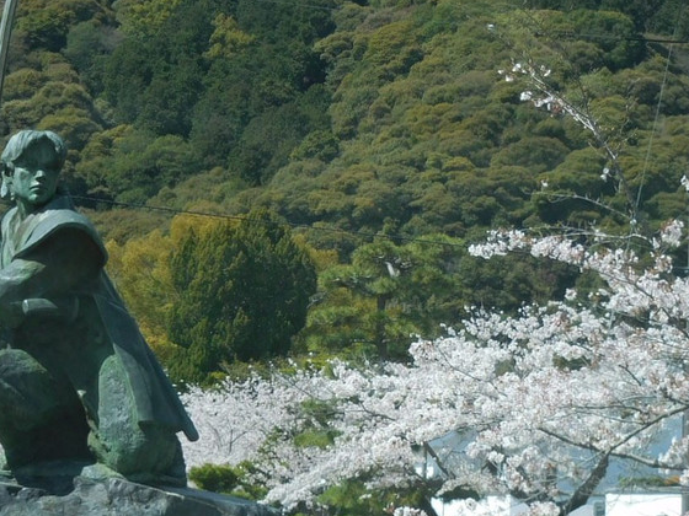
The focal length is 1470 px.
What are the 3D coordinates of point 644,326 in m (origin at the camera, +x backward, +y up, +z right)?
(-13.24, -0.62, 2.72)

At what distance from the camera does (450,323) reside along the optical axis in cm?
2926

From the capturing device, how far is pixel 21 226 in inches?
302

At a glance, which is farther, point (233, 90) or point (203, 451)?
point (233, 90)

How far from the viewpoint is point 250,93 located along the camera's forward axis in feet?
177

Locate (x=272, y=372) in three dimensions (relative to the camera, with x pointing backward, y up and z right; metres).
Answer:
(-29.45, -2.32, -1.45)

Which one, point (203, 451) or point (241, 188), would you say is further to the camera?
point (241, 188)

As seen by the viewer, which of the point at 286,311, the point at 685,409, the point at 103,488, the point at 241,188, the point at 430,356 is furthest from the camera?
the point at 241,188

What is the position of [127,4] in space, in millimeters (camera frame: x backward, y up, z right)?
(-62021, 10583, -9055)

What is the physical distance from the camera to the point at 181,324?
4016cm

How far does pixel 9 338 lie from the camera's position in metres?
7.57

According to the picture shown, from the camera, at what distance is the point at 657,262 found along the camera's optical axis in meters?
11.1

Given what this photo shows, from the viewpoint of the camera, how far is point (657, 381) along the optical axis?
10483 mm

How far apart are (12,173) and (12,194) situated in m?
0.11

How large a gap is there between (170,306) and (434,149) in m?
9.14

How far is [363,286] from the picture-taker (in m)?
31.2

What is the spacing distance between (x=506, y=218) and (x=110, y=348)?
102 ft

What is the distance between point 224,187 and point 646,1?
49.6 feet

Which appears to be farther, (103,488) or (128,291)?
(128,291)

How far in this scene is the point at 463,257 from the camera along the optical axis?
118 feet

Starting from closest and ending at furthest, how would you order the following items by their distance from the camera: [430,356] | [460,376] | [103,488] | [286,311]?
[103,488]
[460,376]
[430,356]
[286,311]

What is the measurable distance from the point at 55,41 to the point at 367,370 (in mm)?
40784

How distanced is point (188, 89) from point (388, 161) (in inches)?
539
